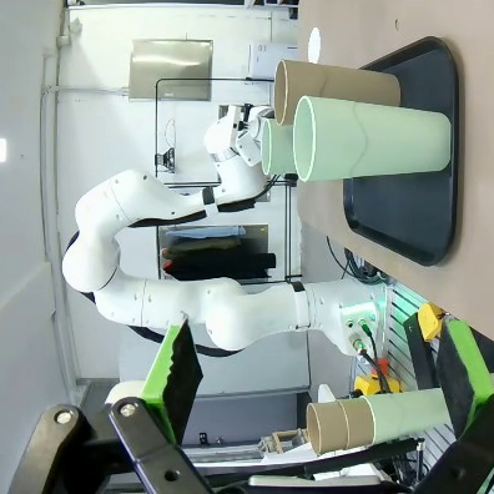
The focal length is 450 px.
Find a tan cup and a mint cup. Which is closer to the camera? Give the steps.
Tan cup: at (298, 79), depth ≈ 53.9 cm
Mint cup: at (346, 139), depth ≈ 42.3 cm
Depths: 42.3 < 53.9
Closer to the camera: mint cup
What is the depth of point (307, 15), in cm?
103.6
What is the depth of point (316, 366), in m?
4.397
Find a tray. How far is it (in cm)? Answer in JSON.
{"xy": [403, 212], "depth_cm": 58.6}
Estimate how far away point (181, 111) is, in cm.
414.8
